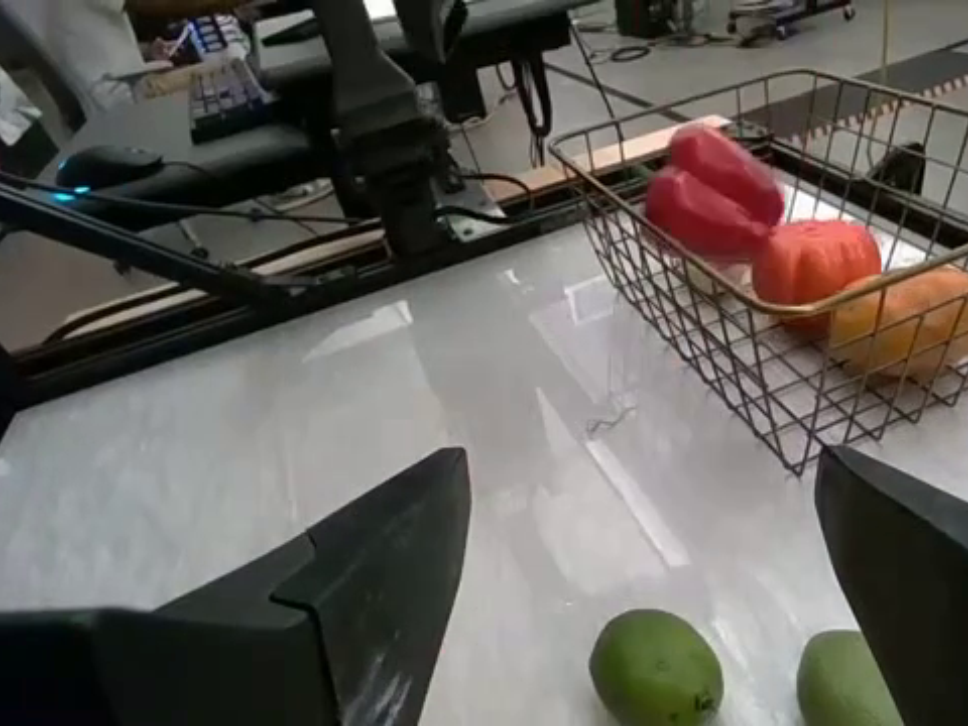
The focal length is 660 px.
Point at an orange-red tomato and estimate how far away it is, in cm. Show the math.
Position in the image: (813, 257)
Edge pixels: (755, 265), (880, 256)
Size in pixels = √((880 - 755)² + (265 - 256)²) = 125 px
Real size ≈ 7.8 cm
Distance from the camera = focal length · real size / size in pixels = 660 · 7.8 / 125 = 41.2 cm
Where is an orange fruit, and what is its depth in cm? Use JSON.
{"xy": [914, 319], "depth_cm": 35.7}
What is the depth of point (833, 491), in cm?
10.2
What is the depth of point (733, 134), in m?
0.750
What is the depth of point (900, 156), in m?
0.596
